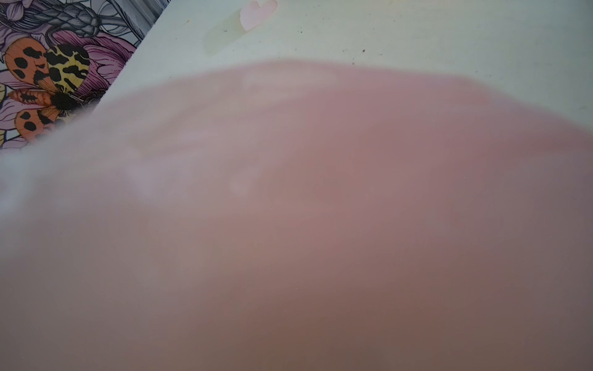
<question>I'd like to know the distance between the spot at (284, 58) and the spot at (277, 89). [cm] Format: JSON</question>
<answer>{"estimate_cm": 3.7}</answer>
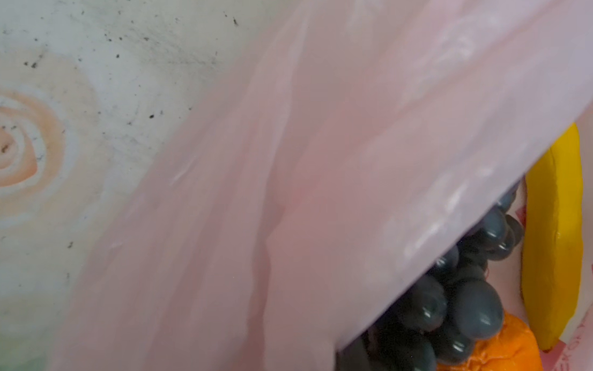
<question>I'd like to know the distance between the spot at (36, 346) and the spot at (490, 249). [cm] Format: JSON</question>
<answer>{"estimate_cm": 15.8}</answer>
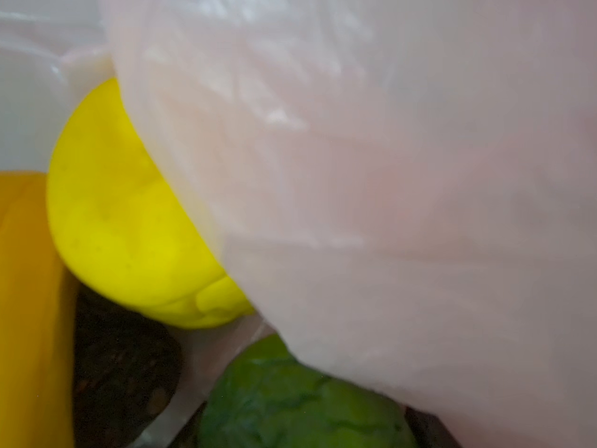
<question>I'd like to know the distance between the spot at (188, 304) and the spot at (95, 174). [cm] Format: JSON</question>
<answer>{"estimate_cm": 3.5}</answer>
